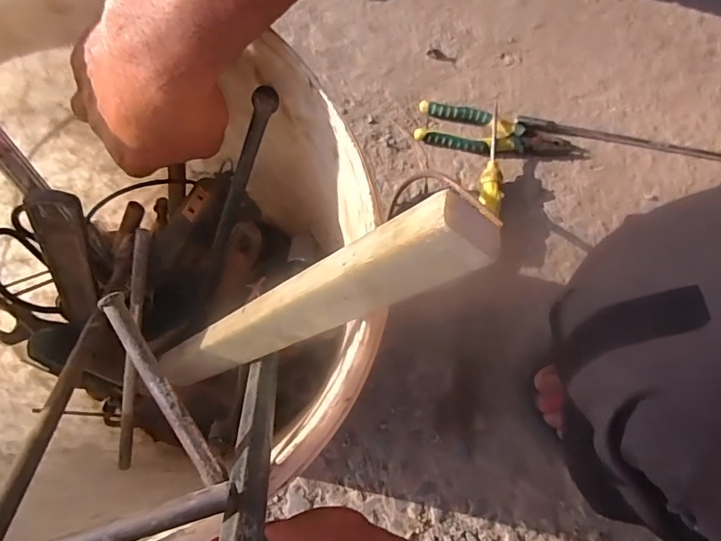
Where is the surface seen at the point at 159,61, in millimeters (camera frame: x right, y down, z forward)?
(-93, -97, 221)

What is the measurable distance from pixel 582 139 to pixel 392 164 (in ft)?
0.821

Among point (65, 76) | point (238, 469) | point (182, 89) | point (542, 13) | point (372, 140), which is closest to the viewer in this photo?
point (238, 469)

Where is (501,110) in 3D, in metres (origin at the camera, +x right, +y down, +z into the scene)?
(0.186, -0.213, 0.644)

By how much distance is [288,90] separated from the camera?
0.904ft

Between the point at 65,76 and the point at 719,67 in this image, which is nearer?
the point at 65,76

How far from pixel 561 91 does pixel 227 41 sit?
0.564 metres

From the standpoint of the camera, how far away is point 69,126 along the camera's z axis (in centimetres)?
36.8

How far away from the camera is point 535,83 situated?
2.166ft

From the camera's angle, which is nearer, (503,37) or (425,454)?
(425,454)

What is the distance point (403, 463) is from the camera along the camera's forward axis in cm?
53.0

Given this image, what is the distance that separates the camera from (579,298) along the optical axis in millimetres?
227

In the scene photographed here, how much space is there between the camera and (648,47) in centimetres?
68.1

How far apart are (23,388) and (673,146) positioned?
76.9 centimetres

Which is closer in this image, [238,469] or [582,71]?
[238,469]

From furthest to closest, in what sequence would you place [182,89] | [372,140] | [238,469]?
[372,140], [182,89], [238,469]

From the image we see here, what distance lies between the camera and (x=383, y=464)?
0.530 m

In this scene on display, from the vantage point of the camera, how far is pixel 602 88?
659 mm

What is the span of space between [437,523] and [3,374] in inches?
17.12

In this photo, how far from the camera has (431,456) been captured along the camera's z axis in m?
0.536

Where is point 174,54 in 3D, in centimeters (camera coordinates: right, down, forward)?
(-8.5, -9.9, 21.8)

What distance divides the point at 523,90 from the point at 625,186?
0.597 feet

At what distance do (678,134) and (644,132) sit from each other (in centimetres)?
4.6
